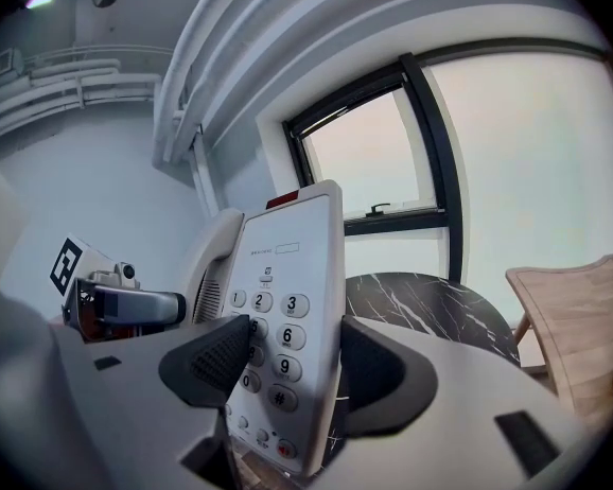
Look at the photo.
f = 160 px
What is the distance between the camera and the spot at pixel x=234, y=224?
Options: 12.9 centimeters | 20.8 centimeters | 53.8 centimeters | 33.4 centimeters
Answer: 12.9 centimeters
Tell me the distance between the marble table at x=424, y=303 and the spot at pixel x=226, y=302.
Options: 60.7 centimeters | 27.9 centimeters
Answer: 60.7 centimeters
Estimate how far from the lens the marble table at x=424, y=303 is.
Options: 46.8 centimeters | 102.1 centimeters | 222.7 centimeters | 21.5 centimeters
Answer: 46.8 centimeters
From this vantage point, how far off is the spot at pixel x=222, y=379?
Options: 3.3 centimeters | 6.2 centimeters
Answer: 6.2 centimeters
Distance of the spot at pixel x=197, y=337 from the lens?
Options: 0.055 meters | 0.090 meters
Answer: 0.055 meters
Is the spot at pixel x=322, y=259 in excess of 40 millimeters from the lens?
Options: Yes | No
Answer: Yes
